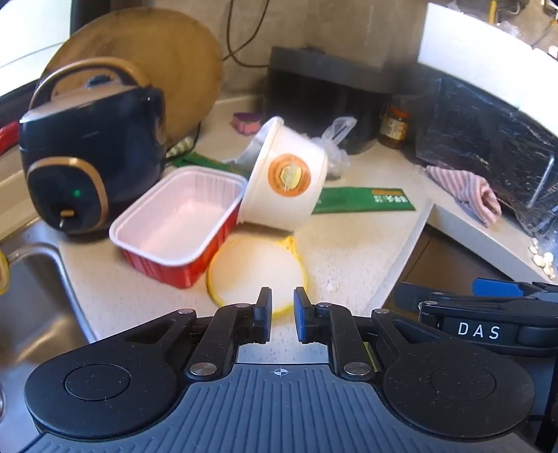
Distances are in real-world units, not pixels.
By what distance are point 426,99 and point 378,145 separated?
207 mm

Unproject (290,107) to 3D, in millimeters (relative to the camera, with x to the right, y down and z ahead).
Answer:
(26, -300, 588)

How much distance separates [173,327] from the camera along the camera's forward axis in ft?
0.257

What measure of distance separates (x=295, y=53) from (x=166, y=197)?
1.455 ft

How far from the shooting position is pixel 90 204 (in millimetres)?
232

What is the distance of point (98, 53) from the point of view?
0.308 metres

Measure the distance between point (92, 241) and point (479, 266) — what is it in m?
0.744

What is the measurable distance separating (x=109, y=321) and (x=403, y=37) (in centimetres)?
104.9

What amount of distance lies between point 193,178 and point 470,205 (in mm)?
582

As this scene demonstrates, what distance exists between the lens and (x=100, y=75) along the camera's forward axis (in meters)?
0.262

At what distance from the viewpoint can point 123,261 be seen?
0.918ft

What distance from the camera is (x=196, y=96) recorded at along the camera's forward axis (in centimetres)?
46.1

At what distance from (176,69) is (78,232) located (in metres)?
0.362

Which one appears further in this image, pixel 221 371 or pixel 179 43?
pixel 179 43

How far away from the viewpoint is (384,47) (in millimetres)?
610

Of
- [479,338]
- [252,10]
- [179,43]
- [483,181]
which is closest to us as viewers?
[479,338]

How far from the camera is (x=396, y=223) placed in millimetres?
409

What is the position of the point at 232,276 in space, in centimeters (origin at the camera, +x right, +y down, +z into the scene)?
(-5.0, 4.9, 27.1)

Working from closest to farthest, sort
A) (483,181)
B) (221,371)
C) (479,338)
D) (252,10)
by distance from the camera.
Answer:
1. (221,371)
2. (479,338)
3. (483,181)
4. (252,10)

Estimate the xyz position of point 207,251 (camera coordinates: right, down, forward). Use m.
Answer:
(-0.076, 0.022, 0.268)

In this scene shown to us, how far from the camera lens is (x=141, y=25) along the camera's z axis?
1.095ft

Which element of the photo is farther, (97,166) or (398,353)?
(97,166)
